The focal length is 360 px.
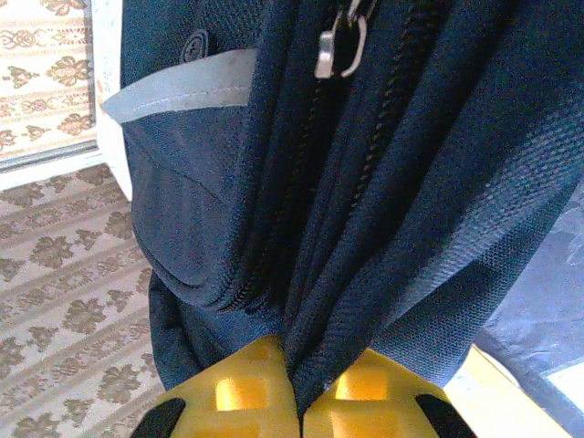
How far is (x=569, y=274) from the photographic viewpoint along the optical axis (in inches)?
6.15

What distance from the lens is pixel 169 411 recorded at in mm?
59

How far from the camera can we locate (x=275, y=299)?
4.27 inches

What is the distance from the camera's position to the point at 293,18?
0.075 meters

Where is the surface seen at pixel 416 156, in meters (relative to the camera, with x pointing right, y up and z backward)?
(0.022, 0.011, -0.063)

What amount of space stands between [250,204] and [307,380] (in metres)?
0.043

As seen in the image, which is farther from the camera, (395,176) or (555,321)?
(555,321)

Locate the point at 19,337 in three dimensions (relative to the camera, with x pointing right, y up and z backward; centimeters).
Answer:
(-47.3, -20.4, -60.6)

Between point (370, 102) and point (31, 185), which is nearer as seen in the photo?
point (370, 102)

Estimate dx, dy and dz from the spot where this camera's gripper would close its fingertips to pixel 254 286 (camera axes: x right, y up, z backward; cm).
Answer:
(-1.3, 1.6, -0.9)

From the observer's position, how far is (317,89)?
0.081 m

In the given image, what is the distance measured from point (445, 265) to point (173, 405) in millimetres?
52

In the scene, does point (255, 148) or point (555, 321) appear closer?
point (255, 148)

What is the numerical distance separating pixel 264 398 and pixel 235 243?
1.53 inches

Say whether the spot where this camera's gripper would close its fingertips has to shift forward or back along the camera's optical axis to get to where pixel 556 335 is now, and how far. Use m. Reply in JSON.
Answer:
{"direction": "forward", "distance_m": 0.075}

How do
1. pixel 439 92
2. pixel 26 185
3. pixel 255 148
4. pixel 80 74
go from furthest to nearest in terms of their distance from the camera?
1. pixel 26 185
2. pixel 80 74
3. pixel 255 148
4. pixel 439 92

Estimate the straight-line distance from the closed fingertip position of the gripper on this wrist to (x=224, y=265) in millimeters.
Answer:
31

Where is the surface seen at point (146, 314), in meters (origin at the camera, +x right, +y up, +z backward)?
(-0.295, -0.190, -0.706)

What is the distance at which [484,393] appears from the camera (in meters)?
0.207

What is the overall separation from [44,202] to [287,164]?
2.631 feet

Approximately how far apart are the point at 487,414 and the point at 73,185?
2.684ft

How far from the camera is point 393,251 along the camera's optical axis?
0.210 feet

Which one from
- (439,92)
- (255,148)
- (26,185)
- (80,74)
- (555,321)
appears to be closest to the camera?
(439,92)

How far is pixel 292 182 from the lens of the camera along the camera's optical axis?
0.090 metres

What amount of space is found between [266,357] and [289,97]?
0.058 metres

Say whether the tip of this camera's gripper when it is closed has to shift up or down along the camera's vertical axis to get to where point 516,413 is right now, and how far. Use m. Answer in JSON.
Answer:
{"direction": "down", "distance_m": 0.073}

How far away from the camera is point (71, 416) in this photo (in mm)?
591
